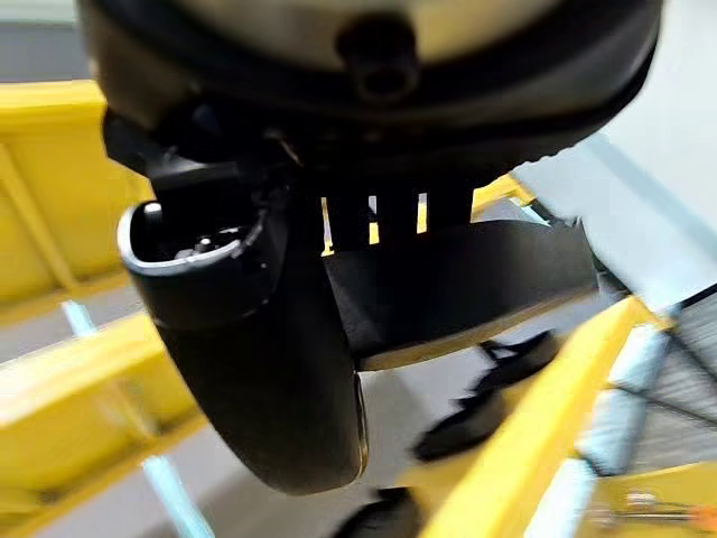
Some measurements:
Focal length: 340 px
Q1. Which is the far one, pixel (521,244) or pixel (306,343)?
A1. pixel (521,244)

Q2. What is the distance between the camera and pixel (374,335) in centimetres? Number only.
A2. 8.4

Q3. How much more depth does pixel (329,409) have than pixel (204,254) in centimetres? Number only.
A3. 2.3

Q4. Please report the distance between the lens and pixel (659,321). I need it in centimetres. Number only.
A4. 69.3

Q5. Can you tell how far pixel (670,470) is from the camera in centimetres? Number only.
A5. 73.3

